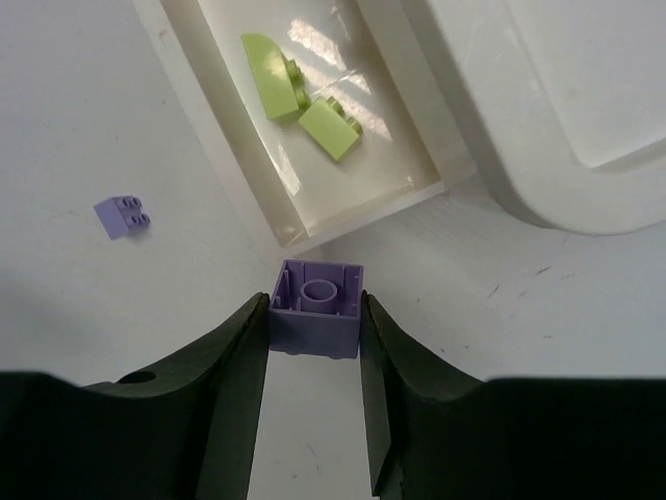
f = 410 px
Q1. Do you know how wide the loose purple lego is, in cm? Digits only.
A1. 3.7

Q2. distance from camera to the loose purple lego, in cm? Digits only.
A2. 34.0

